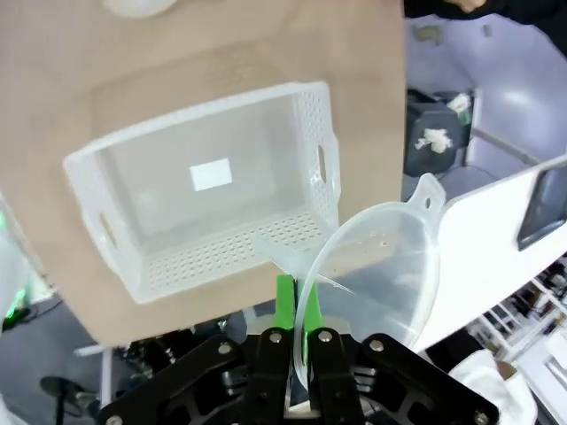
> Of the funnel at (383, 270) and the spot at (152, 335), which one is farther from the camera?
I think the spot at (152, 335).
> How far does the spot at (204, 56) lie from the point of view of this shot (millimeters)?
329 millimeters or so.
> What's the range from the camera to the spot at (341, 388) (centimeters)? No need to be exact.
About 8 centimeters from the camera.
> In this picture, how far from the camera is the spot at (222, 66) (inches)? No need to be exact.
The camera is 14 inches from the spot at (222, 66).
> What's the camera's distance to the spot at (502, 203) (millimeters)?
688 millimeters.
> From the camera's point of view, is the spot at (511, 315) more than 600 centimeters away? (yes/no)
no
